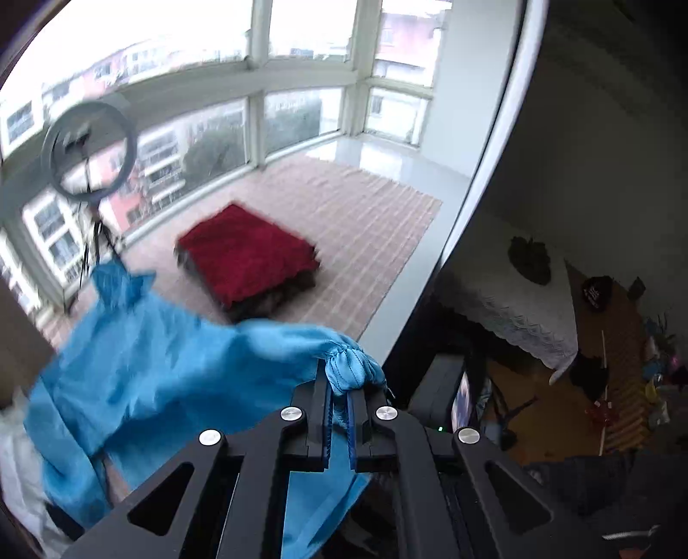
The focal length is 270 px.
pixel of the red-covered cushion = (250, 254)
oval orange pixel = No oval orange in view.
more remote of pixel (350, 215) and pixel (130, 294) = Pixel (350, 215).
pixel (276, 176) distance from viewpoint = 34.4 inches.
